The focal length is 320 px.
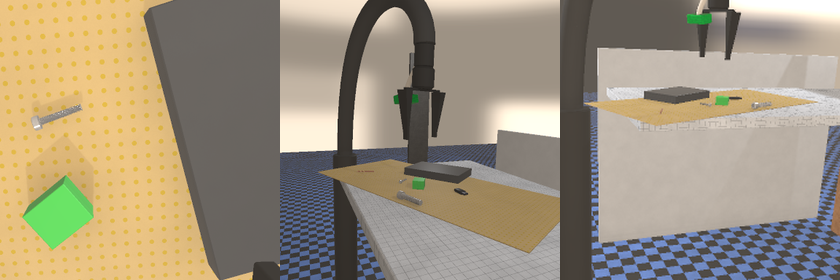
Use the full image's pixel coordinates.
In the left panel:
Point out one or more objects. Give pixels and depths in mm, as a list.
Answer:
- block (59,212): 198 mm
- box (260,111): 206 mm
- bolt (53,116): 204 mm

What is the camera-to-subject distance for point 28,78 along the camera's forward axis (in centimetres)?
20.4

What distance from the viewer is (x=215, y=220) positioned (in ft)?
0.700

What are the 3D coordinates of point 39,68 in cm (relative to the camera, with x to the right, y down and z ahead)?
(-6.5, -4.6, 20.5)

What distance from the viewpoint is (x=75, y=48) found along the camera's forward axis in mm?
206

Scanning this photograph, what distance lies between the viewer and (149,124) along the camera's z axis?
221mm

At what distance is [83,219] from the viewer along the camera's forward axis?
0.201m

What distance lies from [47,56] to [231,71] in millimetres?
113

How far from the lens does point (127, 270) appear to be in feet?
0.771

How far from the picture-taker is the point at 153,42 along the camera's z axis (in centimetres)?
20.3

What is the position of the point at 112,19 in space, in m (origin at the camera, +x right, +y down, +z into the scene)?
(-0.018, -0.076, 0.207)

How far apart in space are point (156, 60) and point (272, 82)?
0.070 metres

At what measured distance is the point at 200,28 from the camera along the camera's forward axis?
0.193 meters
